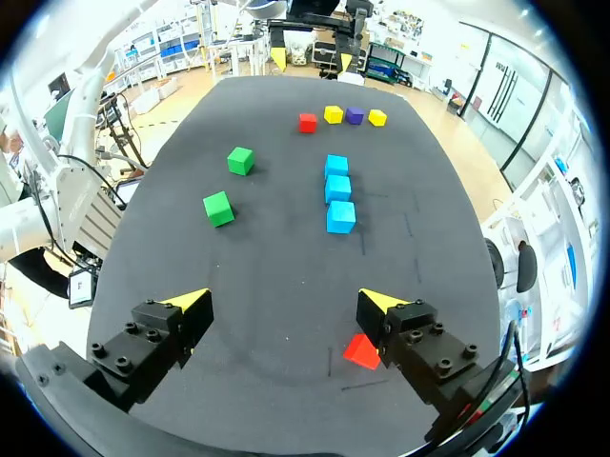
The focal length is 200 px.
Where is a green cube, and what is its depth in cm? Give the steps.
Pixel: (216, 205)
Edge pixels: (213, 195), (223, 223)
Apparent size = sqrt((223 - 213)^2 + (223 - 195)^2) = 30 px
True size ≈ 3.8 cm
Depth = focal length * true size / apparent size = 200 * 3.8 / 30 = 25.3 cm
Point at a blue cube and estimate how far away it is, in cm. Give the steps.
Pixel: (341, 211)
Edge pixels: (341, 202), (341, 233)
Apparent size = 233 - 202 = 31 px
True size ≈ 4.0 cm
Depth = focal length * true size / apparent size = 200 * 4.0 / 31 = 25.8 cm
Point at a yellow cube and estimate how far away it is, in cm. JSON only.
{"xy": [334, 113], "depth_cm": 38.3}
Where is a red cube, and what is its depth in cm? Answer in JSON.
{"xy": [308, 121], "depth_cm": 35.2}
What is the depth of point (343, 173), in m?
0.288
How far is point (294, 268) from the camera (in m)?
0.232
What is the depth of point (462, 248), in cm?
25.2
